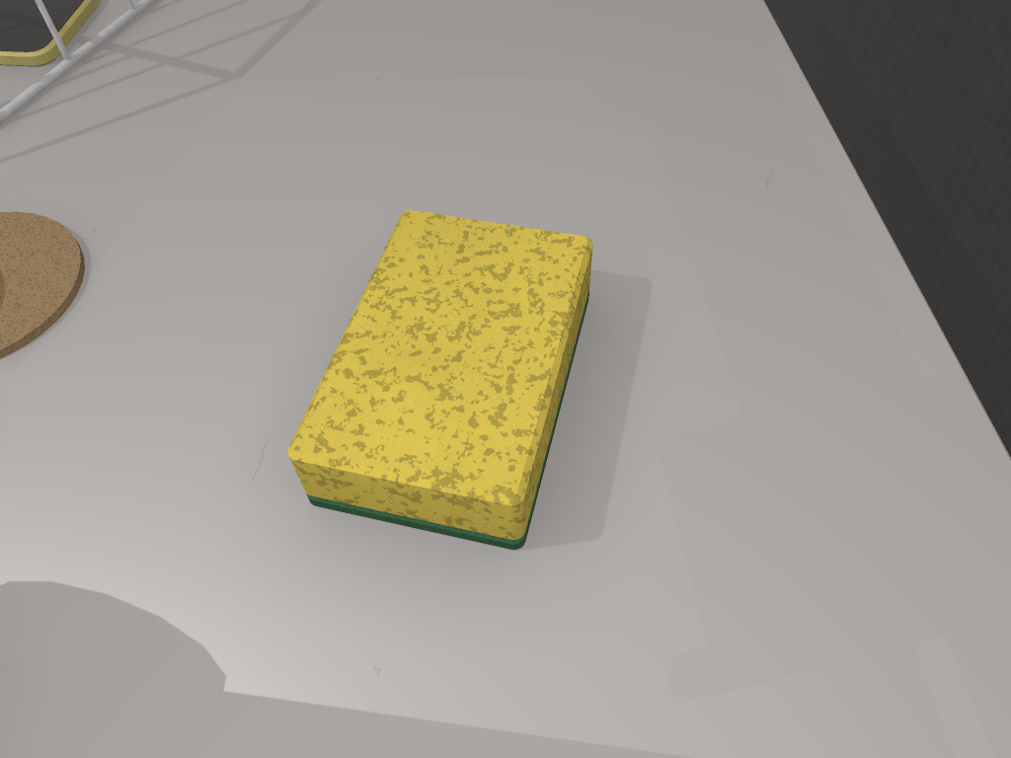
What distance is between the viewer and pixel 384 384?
26.0 cm

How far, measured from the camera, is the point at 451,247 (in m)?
0.30

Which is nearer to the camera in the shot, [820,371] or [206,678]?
[206,678]

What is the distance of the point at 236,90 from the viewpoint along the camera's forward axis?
0.41m

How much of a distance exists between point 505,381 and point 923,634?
143mm

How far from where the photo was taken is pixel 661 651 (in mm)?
238

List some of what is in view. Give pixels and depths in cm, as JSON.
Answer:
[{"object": "sponge", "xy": [449, 379], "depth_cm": 26.0}]

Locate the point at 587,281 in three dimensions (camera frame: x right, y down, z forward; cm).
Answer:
(3.0, -3.6, 30.4)

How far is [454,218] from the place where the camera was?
1.000ft

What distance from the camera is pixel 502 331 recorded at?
0.890 feet

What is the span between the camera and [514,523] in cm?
24.4

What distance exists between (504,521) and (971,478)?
155mm

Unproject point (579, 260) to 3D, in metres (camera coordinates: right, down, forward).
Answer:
(0.026, -0.042, 0.290)

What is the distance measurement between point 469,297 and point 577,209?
0.312ft

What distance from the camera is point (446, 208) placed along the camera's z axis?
356 mm

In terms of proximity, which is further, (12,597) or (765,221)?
(765,221)

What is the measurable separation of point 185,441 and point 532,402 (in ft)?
0.41
